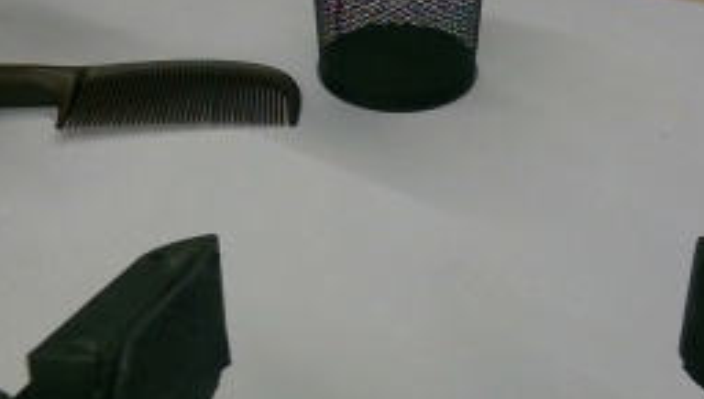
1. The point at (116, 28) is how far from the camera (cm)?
36.1 cm
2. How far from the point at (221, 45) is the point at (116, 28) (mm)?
66 mm
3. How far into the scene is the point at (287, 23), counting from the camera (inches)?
14.3 in
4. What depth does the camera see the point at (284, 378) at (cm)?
18.1 cm
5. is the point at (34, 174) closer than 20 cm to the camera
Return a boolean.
False
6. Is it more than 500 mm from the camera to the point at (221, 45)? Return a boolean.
False
